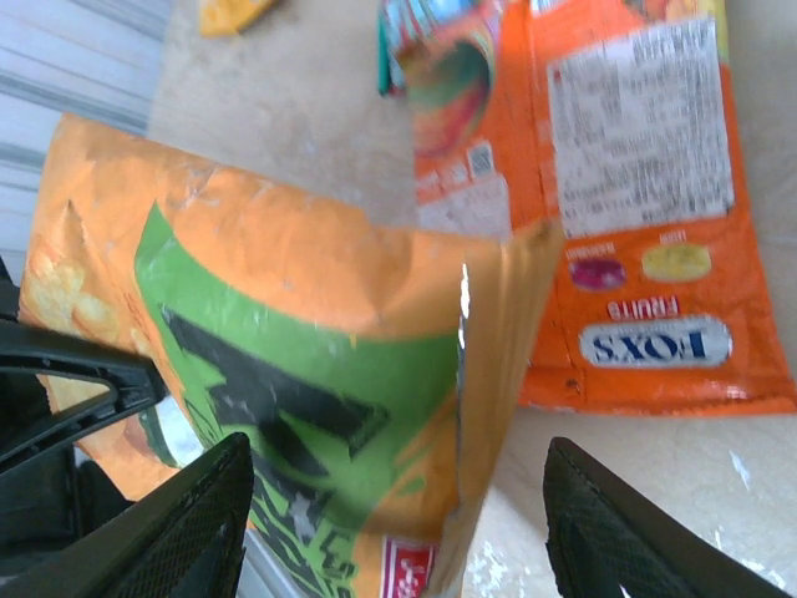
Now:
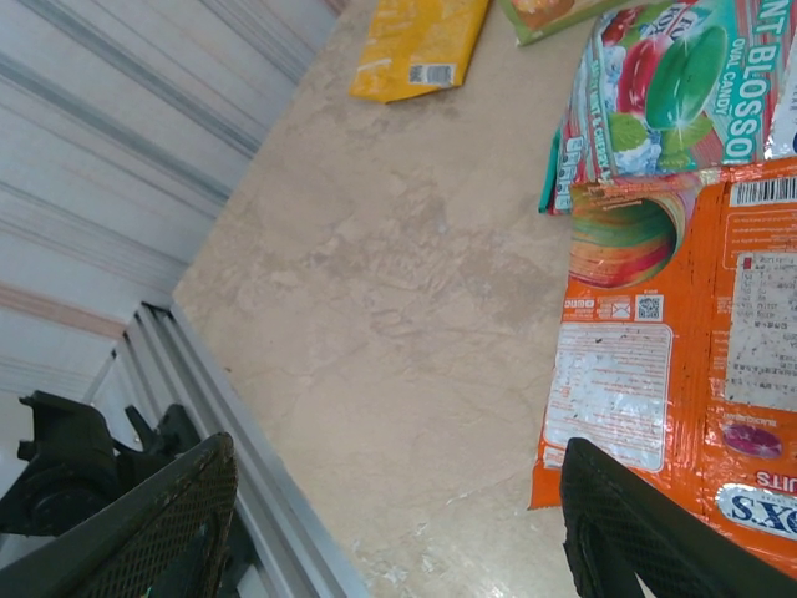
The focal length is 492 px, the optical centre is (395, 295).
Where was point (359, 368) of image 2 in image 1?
hidden
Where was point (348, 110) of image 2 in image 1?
[209, 53]
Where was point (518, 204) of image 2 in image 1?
[369, 96]
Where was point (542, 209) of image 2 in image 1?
[383, 92]
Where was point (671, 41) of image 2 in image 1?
out of view
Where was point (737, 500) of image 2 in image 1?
[597, 341]
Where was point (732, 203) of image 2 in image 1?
[535, 14]
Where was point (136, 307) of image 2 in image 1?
hidden
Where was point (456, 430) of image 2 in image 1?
hidden
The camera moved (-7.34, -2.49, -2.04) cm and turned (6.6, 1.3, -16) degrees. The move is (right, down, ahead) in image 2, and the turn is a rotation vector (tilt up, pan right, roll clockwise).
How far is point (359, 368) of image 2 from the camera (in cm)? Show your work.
Match in image 1: hidden, so can't triangulate
Estimated depth ~ 35.5 cm
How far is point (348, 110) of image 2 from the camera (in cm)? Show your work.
Match in image 1: (209, 53)
Lens distortion: small
With the camera's turn undone = (209, 53) rotated by (-6.6, -1.3, 16) degrees = (270, 77)
Parallax in x = 270 - 348 = -78 px
Pixels from centre = 270 - 395 = -125 px
Depth = (focal length * move right - pixels from centre * move ahead) / parallax = (492 * (-7.34) - (-125) * (-2.04)) / (-78) = (-3611.28 - 255) / (-78) = -3866.28 / (-78) = 49.6 cm
